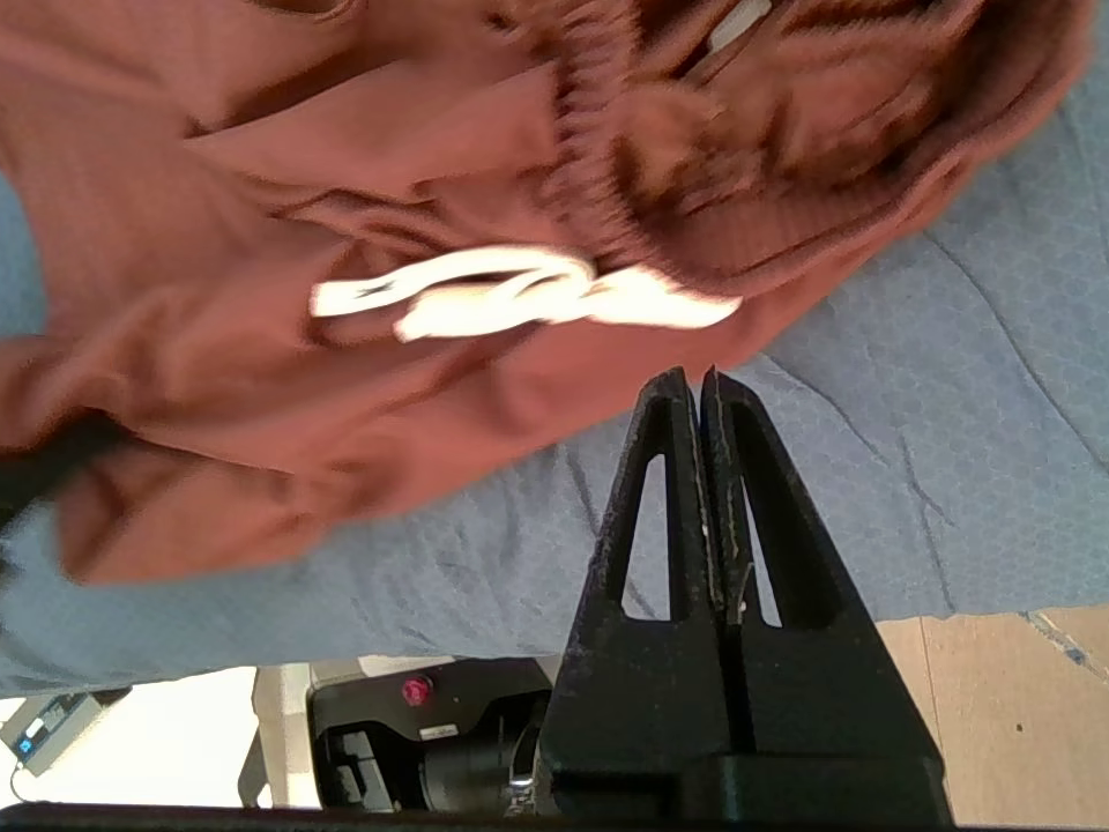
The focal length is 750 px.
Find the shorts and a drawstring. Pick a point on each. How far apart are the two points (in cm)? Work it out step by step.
Shorts: at (236, 348), depth ≈ 29.8 cm
Drawstring: at (523, 295), depth ≈ 26.0 cm
Gap in the image plane ≈ 12.3 cm
Depth gap = 29.8 − 26.0 = 3.8 cm
Straight-line distance = √(gap in the image plane² + depth gap²) = √(12.3² + 3.8²) = 12.9 cm
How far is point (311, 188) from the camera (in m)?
0.267
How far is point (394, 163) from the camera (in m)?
0.243
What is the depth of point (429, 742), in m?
0.816
